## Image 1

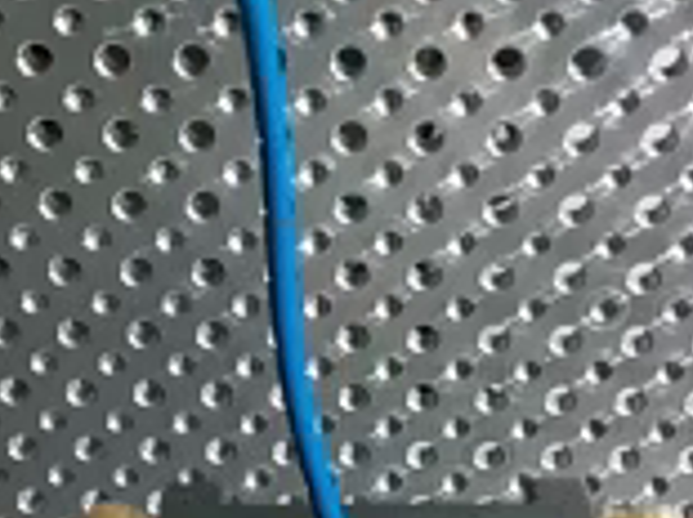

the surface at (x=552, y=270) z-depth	14.5 in
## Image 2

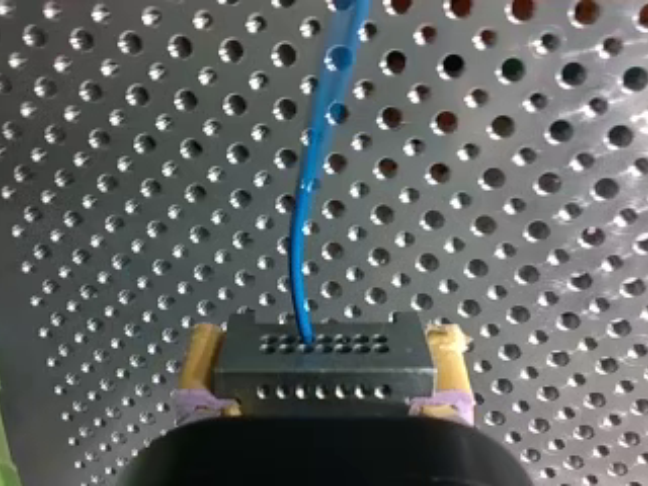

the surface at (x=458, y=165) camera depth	9.2 in
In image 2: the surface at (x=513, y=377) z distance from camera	10.9 in
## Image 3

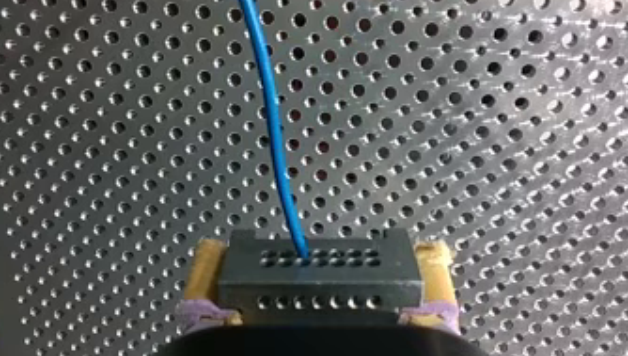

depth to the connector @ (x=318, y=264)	4.7 in
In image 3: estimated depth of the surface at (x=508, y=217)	14.9 in
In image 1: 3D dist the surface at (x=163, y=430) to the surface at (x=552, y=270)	4.9 in
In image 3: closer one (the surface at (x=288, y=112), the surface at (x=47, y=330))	the surface at (x=288, y=112)
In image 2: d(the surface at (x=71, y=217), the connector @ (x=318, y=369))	8.2 in
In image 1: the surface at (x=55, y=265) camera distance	14.9 in
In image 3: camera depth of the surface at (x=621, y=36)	13.0 in
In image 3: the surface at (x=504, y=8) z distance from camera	13.0 in
